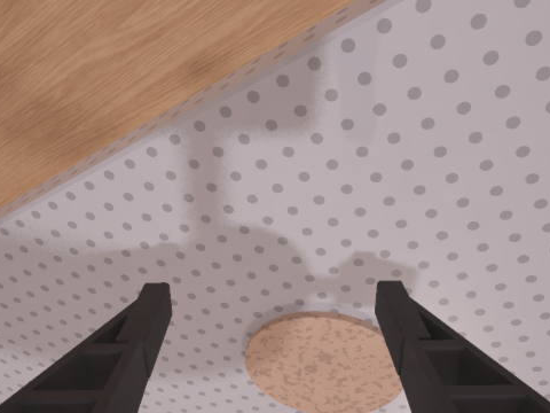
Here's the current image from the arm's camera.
Camera distance of the coaster at column 322, row 363, in mm? A rough figure will do. Number only. -> 232
Camera distance of point column 409, row 163, in mm? A rough figure will do. Number only. -> 162
Camera distance of point column 535, row 212, in mm? A rough figure will do. Number only. -> 166
Camera distance of point column 548, row 162, in mm? A rough figure will do. Number only. -> 153
Camera distance of point column 526, row 293, in mm? A rough figure will do. Number only. -> 189
Camera distance of point column 92, row 83, in mm? A rough figure will do. Number only. -> 973
300 millimeters: is point column 408, row 166 farther than that from the camera? Answer yes or no. -> no
